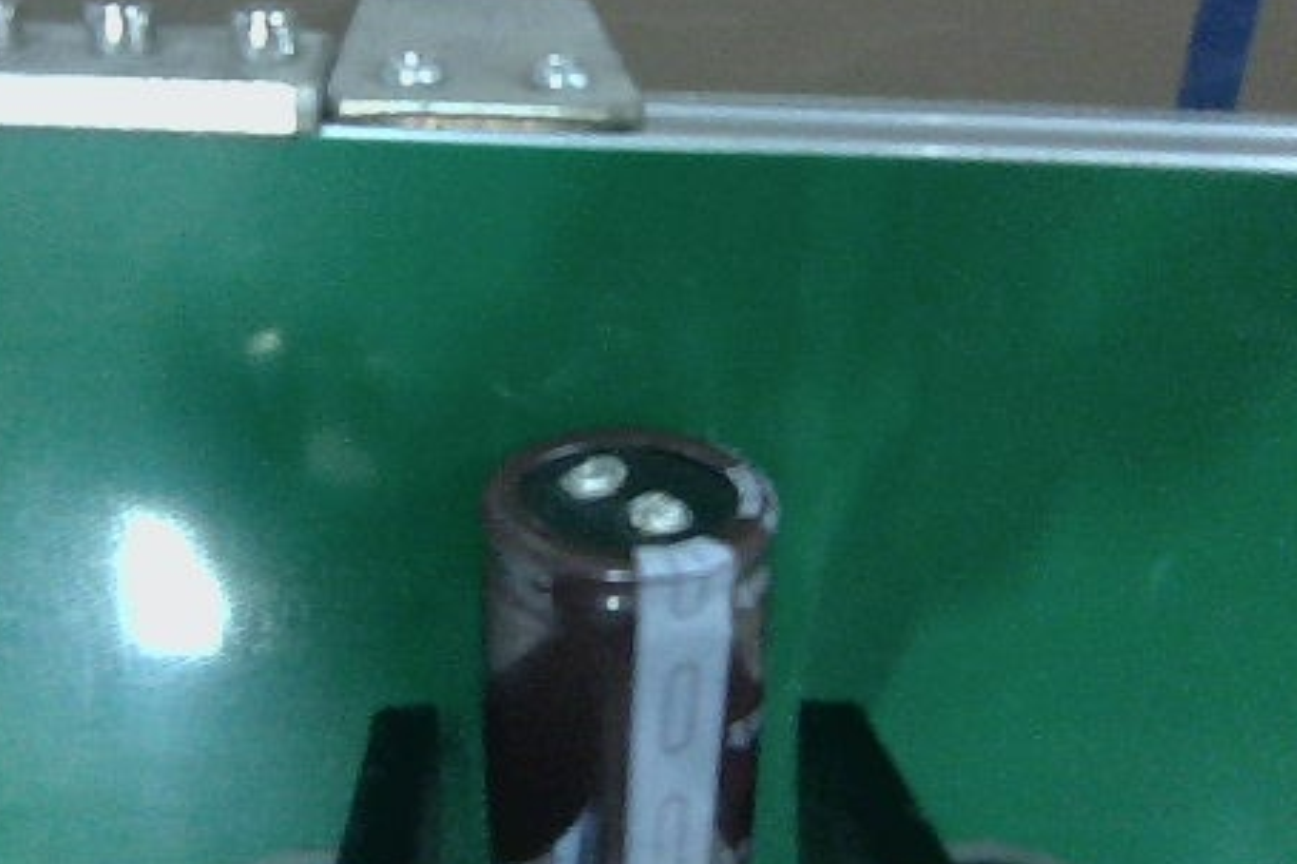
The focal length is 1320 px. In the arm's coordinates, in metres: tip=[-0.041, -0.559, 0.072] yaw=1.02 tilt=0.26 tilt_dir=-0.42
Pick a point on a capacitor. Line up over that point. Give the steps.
Capacitor: pixel (628, 734)
Going straight down, the gripper lands at: (614, 783)
Error right in the image ≈ -0.002 m
Error up in the image ≈ 0.027 m
Image right, in the arm's axes = (cos(yaw), sin(yaw)) = (cos(1.02), sin(1.02)) = (0.523, 0.852)
Image up, in the arm's axes = (-sin(yaw), cos(yaw)) = (-0.852, 0.523)
Move = error right × image right + error up × image up = -0.002 × (0.523, 0.852) + 0.027 × (-0.852, 0.523) = (-0.024, 0.012) m
Target = tip + move = (-0.041, -0.559) + (-0.024, 0.012) = (-0.065, -0.547) m
Distance to move = √((-0.024)² + 0.012²) = 0.027 m
Lined up before moving (within 0.02 m)? 0.027 ≥ 0.02, so no
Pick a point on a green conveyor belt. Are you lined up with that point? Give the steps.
Green conveyor belt: pixel (1073, 423)
Going straight down, the gripper lands at: (614, 783)
Error right in the image ≈ 0.053 m
Error up in the image ≈ 0.043 m
Image right, in the arm's axes = (cos(yaw), sin(yaw)) = (cos(1.02), sin(1.02)) = (0.523, 0.852)
Image up, in the arm's axes = (-sin(yaw), cos(yaw)) = (-0.852, 0.523)
Move = error right × image right + error up × image up = 0.053 × (0.523, 0.852) + 0.043 × (-0.852, 0.523) = (-0.009, 0.068) m
Target = tip + move = (-0.041, -0.559) + (-0.009, 0.068) = (-0.050, -0.491) m
Distance to move = √((-0.009)² + 0.068²) = 0.069 m
Lined up (within 0.02 m)? 0.069 ≥ 0.02, so no
